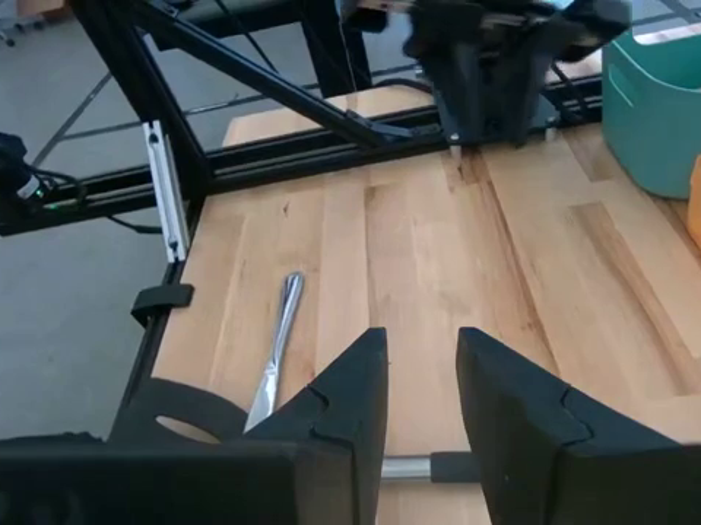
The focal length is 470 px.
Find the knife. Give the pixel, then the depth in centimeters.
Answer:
(281, 343), 41.0 centimeters

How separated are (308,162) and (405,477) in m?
0.379

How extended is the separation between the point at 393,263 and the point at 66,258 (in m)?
1.986

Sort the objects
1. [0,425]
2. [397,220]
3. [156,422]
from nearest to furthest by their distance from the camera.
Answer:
[156,422]
[397,220]
[0,425]

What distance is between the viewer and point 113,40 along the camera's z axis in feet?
1.513

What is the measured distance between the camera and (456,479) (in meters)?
0.290

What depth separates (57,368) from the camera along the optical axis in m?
1.604

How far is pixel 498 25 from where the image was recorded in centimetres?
29.6

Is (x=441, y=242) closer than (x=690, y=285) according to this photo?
No

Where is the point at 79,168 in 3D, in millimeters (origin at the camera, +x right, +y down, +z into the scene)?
(-1438, -503, 2614)

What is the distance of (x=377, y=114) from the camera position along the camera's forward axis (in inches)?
25.10

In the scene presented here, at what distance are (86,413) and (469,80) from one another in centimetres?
155.1

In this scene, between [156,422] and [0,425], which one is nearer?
[156,422]

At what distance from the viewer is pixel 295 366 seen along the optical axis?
1.295ft

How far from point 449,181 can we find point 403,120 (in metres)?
0.120

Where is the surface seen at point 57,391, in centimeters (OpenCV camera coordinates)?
(-91.3, 40.5, 153.5)

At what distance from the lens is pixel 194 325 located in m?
0.454

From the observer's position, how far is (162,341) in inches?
17.68
